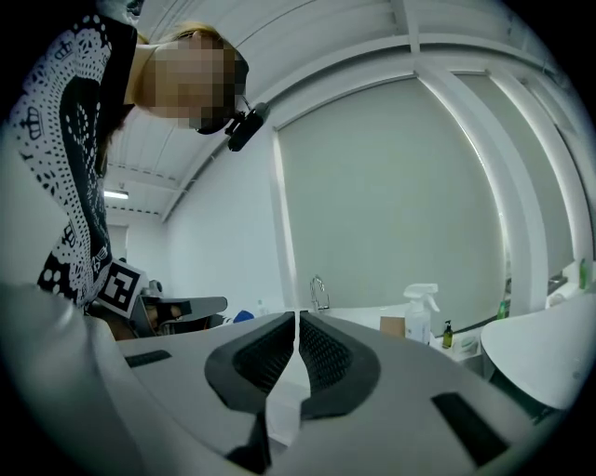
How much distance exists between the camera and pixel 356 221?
885mm

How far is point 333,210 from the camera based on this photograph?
96.5 centimetres

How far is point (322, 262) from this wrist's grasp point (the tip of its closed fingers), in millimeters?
901

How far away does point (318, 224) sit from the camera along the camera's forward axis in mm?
1015

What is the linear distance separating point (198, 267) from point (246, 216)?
1.13m

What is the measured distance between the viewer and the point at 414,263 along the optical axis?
2.277ft

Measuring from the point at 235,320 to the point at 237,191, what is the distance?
115.4cm

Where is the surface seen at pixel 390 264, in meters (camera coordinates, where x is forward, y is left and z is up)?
(0.766, -0.572, -0.124)

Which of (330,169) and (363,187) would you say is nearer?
(363,187)

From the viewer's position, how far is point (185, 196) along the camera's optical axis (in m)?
2.17

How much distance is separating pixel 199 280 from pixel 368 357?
2099mm

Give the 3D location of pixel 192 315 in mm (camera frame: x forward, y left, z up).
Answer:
(162, 152, -103)

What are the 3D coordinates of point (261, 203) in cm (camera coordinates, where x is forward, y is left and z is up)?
(109.6, 29.5, 33.6)

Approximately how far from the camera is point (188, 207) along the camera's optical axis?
2011 millimetres

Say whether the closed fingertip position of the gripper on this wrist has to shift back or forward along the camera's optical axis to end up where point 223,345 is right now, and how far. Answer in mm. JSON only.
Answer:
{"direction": "back", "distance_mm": 51}

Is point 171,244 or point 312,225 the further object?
point 171,244

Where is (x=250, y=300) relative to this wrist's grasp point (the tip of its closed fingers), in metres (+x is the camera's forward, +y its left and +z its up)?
(0.984, 0.380, -0.417)

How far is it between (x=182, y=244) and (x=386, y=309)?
2893 mm

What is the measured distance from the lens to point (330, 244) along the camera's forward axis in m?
0.96

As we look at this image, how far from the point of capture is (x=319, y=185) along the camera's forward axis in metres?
1.03

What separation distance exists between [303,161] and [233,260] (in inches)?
43.11

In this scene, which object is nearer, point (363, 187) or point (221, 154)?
point (363, 187)

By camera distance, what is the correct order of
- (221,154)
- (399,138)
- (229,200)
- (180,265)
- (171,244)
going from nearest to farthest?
(399,138), (229,200), (221,154), (180,265), (171,244)

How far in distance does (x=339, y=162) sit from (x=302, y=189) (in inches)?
14.24

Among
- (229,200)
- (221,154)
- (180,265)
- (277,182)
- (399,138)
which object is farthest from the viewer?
(180,265)

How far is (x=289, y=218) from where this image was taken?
114.9 cm

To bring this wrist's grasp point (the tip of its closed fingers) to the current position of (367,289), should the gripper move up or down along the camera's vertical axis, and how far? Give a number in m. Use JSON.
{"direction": "down", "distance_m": 0.238}
